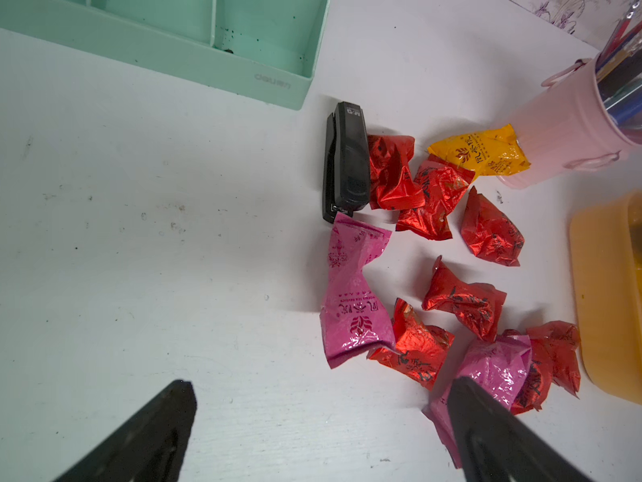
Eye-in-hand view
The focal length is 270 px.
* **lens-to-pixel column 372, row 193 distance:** 25.4 centimeters
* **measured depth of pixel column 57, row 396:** 18.1 centimeters
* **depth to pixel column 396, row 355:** 22.2 centimeters
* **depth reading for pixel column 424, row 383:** 24.8 centimeters
